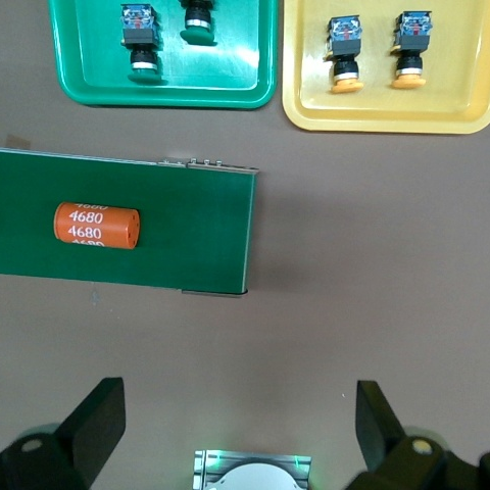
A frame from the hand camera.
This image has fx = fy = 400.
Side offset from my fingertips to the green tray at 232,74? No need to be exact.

left: 0.03 m

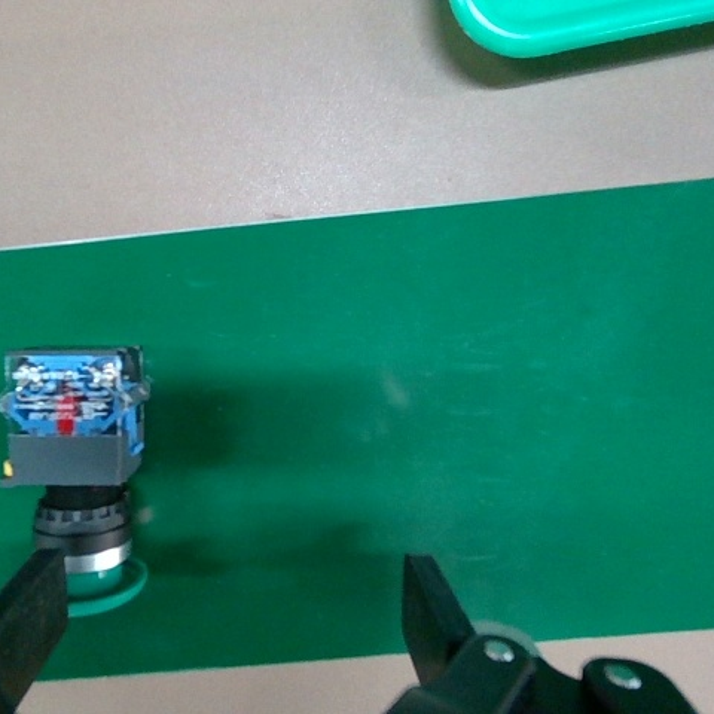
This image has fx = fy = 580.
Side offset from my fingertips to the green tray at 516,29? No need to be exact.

right: 0.10 m

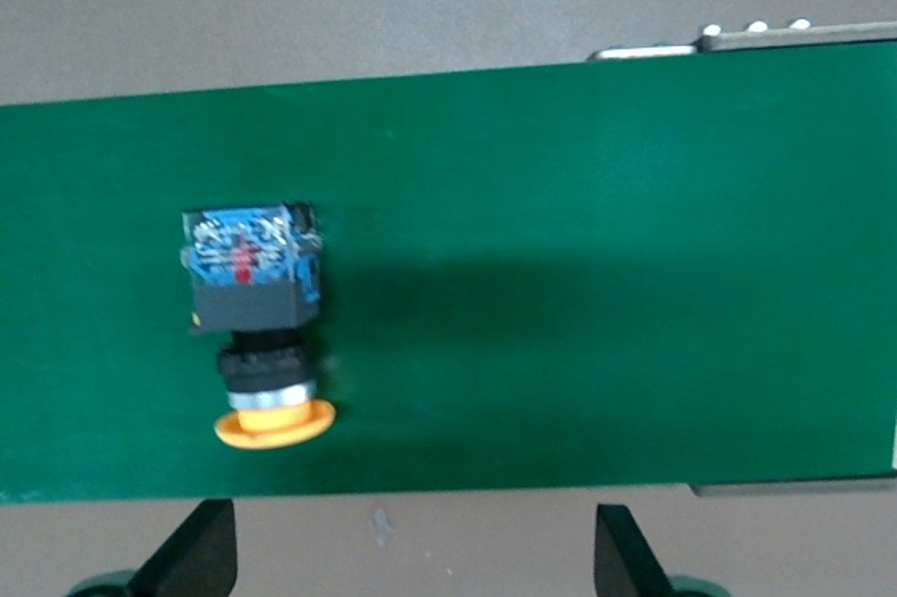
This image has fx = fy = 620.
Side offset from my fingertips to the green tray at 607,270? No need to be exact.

right: 0.06 m

